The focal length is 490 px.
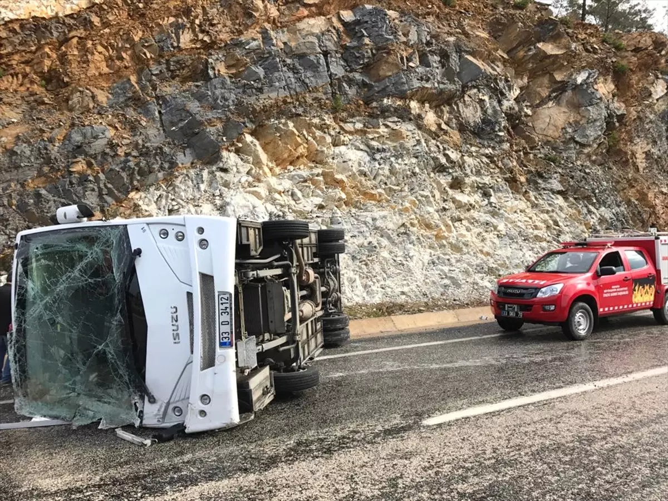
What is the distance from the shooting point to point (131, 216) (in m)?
12.5

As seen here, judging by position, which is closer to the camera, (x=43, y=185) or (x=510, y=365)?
(x=510, y=365)

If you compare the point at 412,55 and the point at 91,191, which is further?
the point at 412,55

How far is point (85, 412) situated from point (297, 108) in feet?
39.2

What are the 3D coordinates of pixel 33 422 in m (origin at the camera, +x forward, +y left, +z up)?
(4.92, 3.00, -1.71)

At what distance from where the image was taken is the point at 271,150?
14234 millimetres

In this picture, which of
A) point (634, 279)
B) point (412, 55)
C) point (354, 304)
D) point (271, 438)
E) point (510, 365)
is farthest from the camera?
point (412, 55)

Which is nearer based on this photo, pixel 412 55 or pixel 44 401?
pixel 44 401

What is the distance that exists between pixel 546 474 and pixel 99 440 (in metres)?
3.76

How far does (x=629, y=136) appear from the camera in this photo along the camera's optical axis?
2008 cm

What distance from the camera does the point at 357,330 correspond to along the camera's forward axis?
10156 mm

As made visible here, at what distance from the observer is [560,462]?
3.78 metres

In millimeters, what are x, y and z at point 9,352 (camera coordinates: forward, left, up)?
(4438, 2915, -918)

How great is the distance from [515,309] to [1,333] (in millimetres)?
8109

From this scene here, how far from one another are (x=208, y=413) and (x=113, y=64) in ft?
44.4

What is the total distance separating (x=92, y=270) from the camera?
4285 millimetres

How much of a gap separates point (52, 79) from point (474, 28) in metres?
14.2

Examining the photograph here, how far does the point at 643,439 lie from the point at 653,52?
22.3 meters

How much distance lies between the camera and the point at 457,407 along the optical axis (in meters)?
5.02

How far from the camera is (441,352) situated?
25.8 feet

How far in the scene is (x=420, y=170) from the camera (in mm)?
15234

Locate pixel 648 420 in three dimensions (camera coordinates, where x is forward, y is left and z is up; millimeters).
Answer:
(4676, -2982, -1611)

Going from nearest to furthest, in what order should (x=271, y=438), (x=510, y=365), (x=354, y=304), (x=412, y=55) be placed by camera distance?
(x=271, y=438), (x=510, y=365), (x=354, y=304), (x=412, y=55)
